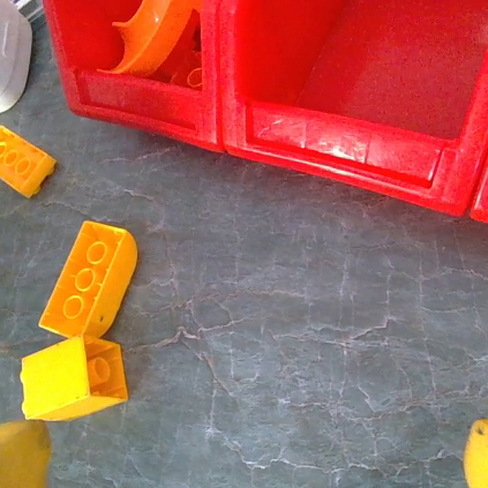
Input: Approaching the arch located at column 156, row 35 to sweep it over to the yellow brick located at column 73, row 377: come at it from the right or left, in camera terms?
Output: Right.
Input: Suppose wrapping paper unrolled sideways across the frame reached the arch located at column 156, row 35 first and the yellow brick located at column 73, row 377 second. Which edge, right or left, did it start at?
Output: Right.
